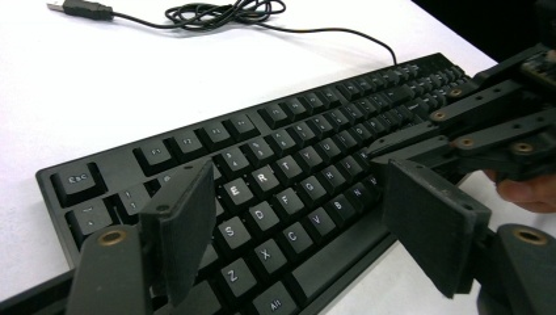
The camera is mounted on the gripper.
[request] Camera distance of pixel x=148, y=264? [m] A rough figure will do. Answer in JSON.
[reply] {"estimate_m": 0.06}
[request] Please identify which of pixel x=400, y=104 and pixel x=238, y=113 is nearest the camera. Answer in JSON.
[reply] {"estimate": "pixel x=238, y=113"}
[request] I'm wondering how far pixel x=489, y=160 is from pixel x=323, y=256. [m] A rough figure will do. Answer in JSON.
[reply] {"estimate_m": 0.10}
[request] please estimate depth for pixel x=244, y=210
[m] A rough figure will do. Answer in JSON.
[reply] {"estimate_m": 0.15}
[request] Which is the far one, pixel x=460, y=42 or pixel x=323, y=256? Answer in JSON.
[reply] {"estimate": "pixel x=460, y=42"}
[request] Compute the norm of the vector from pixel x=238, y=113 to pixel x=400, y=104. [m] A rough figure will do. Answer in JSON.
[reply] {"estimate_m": 0.16}
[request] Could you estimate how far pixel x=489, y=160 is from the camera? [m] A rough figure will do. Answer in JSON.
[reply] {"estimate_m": 0.15}
